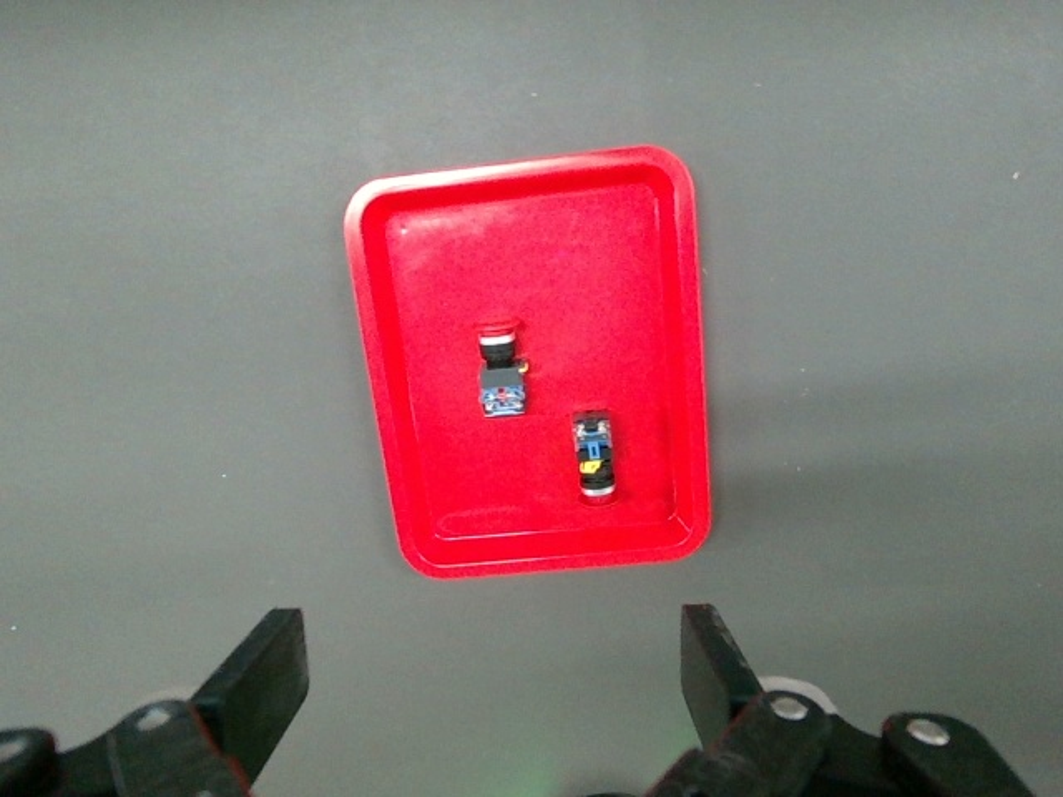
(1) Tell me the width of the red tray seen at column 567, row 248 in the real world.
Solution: Around 10.5 in across.
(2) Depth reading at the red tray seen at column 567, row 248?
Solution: 20.1 in or so.
